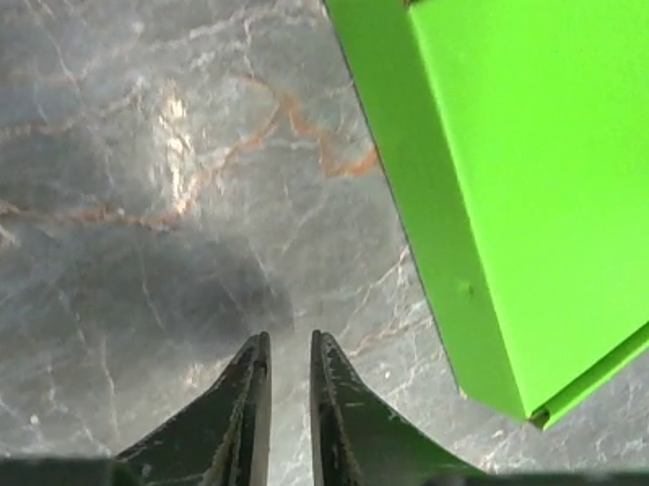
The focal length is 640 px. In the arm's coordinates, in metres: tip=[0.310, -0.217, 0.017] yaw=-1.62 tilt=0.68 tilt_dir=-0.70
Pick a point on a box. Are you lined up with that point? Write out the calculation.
Box: pixel (532, 46)
Where the gripper would land if it went straight down: (271, 335)
Gap right in the image ≈ 0.048 m
Gap up in the image ≈ 0.067 m
Image right, in the arm's axes = (cos(yaw), sin(yaw)) = (cos(-1.62), sin(-1.62)) = (-0.049, -0.999)
Image up, in the arm's axes = (-sin(yaw), cos(yaw)) = (0.999, -0.049)
Move = gap right × image right + gap up × image up = 0.048 × (-0.049, -0.999) + 0.067 × (0.999, -0.049) = (0.065, -0.051) m
Target = tip + move = (0.310, -0.217) + (0.065, -0.051) = (0.375, -0.268) m
Distance to move = √(0.065² + (-0.051)²) = 0.083 m
Lined up (within 0.02 m)? 0.083 ≥ 0.02, so no
